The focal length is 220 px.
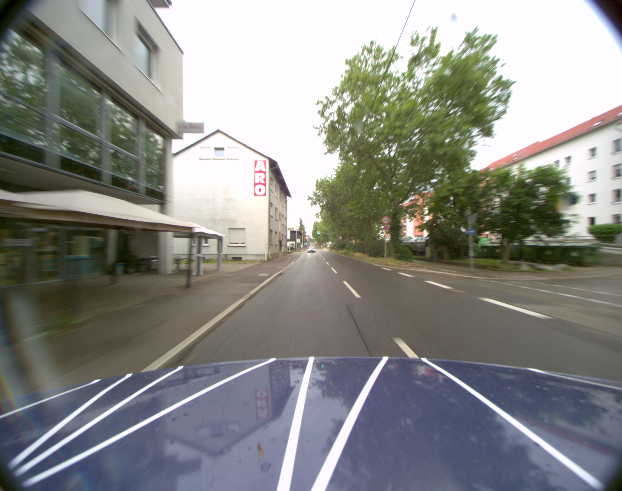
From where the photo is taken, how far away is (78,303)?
575 cm

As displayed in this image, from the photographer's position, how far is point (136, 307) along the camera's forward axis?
5625mm

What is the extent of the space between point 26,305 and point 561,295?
16.0 metres

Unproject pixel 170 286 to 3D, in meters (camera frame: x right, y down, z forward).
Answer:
(-5.41, 1.47, 8.30)

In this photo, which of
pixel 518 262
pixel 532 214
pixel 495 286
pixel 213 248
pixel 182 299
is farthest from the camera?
pixel 213 248

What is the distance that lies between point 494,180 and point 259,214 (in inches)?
736

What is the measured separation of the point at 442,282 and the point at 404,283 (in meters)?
1.85

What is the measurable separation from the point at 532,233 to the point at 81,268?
75.7 feet

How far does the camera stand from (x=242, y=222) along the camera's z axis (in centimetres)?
2195

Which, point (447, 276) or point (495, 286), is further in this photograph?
point (447, 276)

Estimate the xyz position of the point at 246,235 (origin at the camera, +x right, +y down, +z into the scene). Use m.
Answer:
(-6.65, -1.28, 21.99)

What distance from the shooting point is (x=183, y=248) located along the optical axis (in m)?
22.0

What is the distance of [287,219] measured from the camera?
37.0 m

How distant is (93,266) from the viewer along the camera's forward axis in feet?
31.0

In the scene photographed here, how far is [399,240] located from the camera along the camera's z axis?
17.3 metres

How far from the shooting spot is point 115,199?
853cm

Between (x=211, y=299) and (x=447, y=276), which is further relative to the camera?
(x=447, y=276)

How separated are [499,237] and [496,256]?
16.3 ft

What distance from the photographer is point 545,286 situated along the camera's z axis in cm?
968

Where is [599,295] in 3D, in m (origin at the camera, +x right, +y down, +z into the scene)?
(10.19, 1.68, 7.74)

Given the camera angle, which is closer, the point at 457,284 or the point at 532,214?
the point at 457,284

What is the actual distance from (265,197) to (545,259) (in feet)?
75.4

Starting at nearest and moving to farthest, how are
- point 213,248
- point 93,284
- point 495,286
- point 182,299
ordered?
point 182,299 → point 93,284 → point 495,286 → point 213,248
